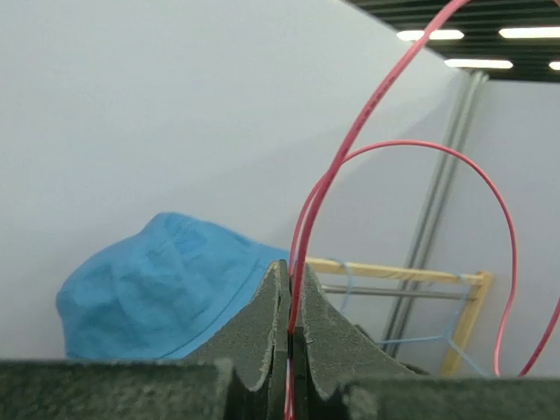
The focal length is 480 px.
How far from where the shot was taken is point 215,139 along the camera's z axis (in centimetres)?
64.0

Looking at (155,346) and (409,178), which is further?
(409,178)

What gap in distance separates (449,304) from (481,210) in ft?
0.589

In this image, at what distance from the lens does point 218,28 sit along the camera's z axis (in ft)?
1.975

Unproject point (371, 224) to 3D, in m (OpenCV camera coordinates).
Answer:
(0.162, 0.026, 0.850)

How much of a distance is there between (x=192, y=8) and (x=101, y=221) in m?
0.276

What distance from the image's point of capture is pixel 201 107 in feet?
2.024

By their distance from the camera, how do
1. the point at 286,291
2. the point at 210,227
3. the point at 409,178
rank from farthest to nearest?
the point at 409,178, the point at 210,227, the point at 286,291

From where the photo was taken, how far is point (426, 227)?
92.1 cm

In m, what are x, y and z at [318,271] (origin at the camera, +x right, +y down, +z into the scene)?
(0.045, 0.072, 0.566)

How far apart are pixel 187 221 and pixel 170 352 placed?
127mm

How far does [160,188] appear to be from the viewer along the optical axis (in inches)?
24.19

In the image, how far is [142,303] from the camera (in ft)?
1.337

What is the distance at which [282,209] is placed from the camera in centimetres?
73.3

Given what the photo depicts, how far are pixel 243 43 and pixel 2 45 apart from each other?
0.276 metres

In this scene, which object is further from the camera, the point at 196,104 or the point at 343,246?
the point at 343,246

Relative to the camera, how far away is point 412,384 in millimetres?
32

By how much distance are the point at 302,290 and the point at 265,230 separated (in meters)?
0.608

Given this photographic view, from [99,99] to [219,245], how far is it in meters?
0.226

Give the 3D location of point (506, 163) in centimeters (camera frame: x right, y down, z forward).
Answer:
(39.8, -8.1, 83.2)

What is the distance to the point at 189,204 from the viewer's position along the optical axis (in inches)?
25.28

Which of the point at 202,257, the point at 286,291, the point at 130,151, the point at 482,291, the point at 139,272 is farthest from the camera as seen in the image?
the point at 482,291

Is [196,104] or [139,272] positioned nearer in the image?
[139,272]
